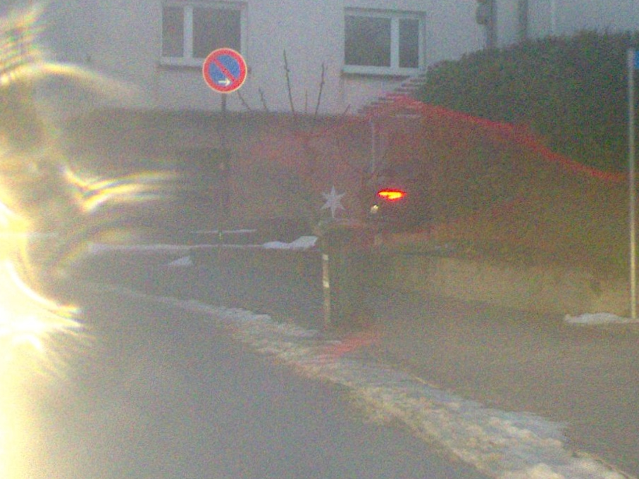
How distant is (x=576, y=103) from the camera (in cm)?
2142

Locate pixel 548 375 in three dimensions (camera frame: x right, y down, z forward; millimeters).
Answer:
(1557, 918, 16399)

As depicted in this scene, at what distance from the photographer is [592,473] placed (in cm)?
1171

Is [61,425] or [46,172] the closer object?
[61,425]

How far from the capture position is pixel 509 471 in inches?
475

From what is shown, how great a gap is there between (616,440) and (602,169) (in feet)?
27.2

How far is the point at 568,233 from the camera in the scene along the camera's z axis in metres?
21.9

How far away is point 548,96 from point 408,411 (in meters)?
7.88

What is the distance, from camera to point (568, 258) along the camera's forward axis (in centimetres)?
2221

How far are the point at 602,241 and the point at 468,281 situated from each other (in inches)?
151

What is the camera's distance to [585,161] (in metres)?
21.6

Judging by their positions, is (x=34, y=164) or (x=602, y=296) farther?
(x=34, y=164)

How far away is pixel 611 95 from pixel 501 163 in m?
2.72

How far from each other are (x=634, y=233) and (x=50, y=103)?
28.6m

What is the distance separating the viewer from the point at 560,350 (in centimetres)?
1844

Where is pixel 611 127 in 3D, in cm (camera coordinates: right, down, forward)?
(255, -97, 2106)

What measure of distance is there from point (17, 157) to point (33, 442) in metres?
35.3

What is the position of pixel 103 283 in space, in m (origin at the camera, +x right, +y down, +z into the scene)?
(-2.68, 0.55, 30.09)

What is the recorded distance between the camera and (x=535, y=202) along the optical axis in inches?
911

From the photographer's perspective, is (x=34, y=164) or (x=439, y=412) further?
(x=34, y=164)

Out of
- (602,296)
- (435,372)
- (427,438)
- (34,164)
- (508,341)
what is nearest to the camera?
(427,438)

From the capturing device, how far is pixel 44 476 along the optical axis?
11.9m

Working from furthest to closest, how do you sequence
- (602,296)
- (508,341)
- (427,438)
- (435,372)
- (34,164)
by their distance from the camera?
(34,164)
(602,296)
(508,341)
(435,372)
(427,438)
